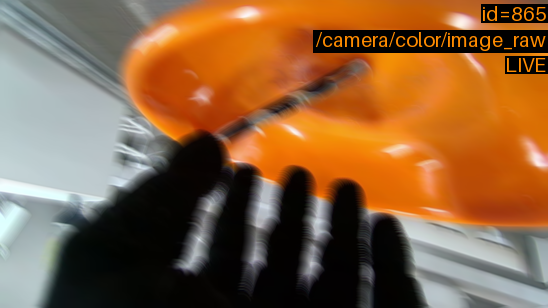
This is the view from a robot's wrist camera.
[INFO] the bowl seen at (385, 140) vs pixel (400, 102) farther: bowl seen at (385, 140)
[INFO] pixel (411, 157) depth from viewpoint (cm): 14.4
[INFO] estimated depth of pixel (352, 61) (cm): 10.3
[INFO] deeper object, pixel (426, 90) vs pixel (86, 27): pixel (86, 27)
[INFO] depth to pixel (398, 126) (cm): 13.6
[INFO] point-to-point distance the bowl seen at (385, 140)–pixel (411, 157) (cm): 1.8
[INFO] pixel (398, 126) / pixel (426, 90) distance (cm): 3.2
